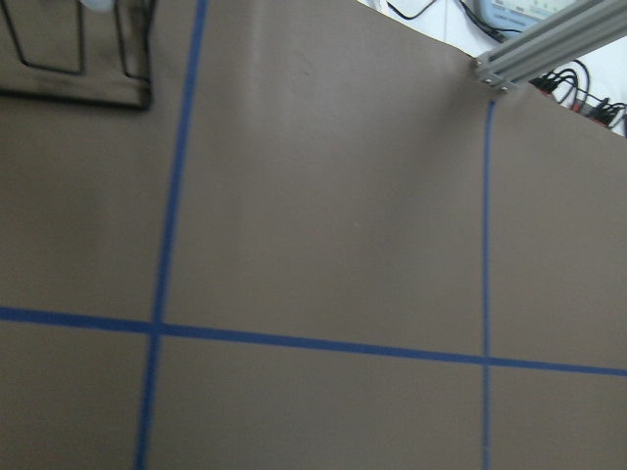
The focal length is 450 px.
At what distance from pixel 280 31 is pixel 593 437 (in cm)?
64.0

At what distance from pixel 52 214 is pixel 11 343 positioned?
10.7 cm

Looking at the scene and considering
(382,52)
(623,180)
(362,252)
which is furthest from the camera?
(623,180)

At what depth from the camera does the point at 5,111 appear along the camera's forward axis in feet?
1.213

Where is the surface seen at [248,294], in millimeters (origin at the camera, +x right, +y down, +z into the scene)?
(-63, 56, 440)

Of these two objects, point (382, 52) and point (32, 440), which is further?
point (382, 52)

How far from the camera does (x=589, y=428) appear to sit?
1.948ft

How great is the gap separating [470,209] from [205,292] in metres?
0.339

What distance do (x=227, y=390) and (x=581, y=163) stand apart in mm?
591

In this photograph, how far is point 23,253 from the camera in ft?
1.207

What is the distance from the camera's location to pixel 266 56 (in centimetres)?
48.6

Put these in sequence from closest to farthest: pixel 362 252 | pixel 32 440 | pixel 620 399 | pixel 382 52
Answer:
1. pixel 32 440
2. pixel 362 252
3. pixel 382 52
4. pixel 620 399

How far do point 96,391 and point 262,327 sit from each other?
14.9 centimetres

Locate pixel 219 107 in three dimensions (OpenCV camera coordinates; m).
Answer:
(-0.093, -0.128, 0.450)

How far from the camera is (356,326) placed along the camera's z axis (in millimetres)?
481

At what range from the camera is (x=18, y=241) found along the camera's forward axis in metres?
0.368

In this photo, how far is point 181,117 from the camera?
1.387ft

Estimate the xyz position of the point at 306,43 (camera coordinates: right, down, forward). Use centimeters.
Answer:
(-0.8, -21.6, 50.7)

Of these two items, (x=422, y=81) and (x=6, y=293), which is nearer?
(x=6, y=293)

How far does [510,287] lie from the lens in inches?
22.59

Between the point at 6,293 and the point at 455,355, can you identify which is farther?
the point at 455,355

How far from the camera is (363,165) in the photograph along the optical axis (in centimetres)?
50.5

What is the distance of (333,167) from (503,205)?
0.808 feet
